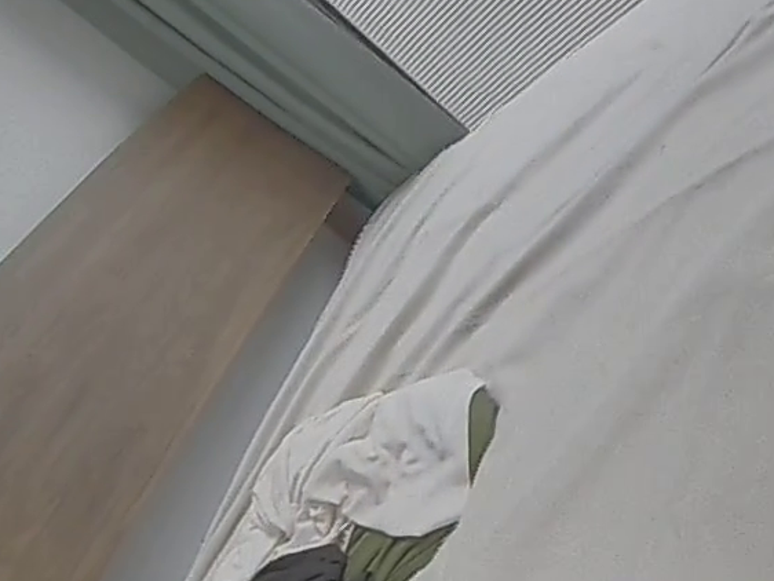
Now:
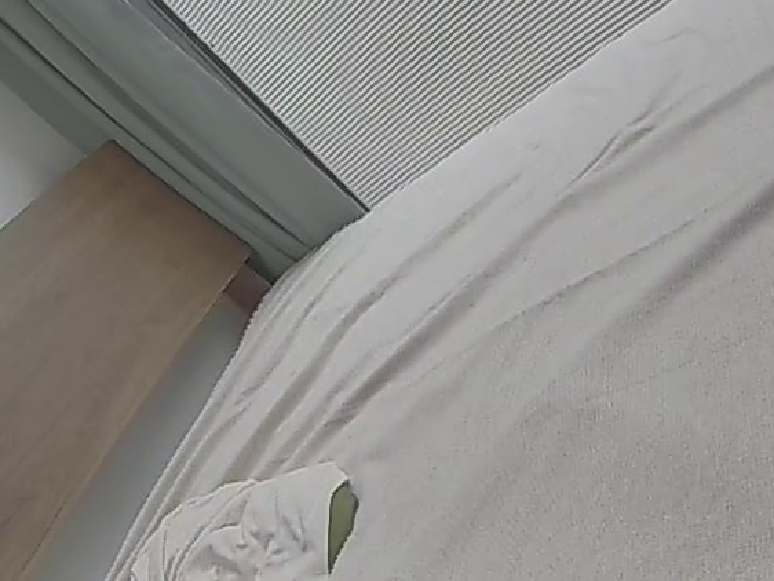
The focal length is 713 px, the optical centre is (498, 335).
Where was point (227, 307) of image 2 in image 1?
[328, 236]
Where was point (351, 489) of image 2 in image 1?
[490, 394]
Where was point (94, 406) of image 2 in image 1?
[202, 337]
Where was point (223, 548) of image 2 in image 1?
[352, 462]
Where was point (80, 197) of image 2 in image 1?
[176, 131]
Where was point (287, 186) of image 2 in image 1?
[384, 110]
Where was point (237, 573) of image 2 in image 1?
[368, 487]
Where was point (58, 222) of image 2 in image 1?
[155, 156]
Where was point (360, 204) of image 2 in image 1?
[460, 124]
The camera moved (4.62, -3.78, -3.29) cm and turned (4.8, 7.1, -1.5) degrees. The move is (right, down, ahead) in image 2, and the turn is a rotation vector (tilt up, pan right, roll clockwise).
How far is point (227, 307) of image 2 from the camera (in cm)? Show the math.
Match in image 1: (328, 236)
Lens distortion: too large to triangulate
Estimated depth ≈ 148.7 cm
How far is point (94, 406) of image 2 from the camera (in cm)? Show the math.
Match in image 1: (202, 337)
Lens distortion: too large to triangulate
Estimated depth ≈ 108.9 cm
